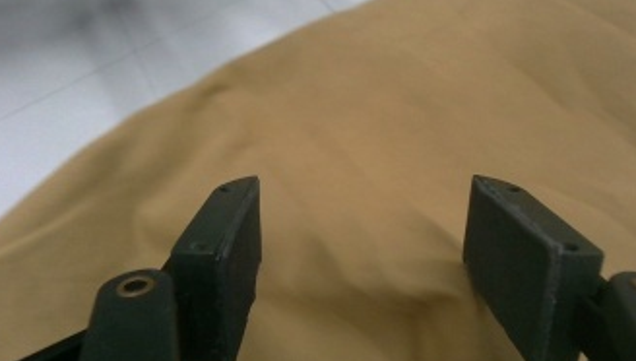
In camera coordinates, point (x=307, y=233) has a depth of fourteen centimetres.
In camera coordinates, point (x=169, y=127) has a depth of seventeen centimetres.
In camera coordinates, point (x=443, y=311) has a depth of twelve centimetres.
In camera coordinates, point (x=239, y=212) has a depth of eight centimetres.
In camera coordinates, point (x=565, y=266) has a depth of seven centimetres.
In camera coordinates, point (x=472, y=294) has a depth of twelve centimetres.
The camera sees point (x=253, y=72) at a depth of nineteen centimetres.
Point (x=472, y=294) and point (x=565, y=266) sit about six centimetres from each other.
